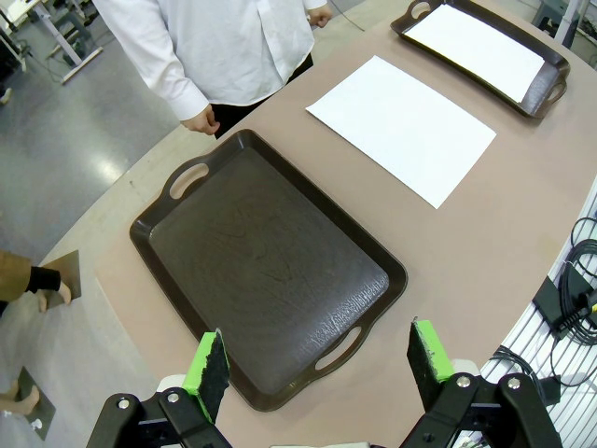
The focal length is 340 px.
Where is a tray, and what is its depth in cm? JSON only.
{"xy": [256, 257], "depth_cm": 52.0}
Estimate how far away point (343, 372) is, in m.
0.444
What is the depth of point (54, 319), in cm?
146.9
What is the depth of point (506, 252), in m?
0.467
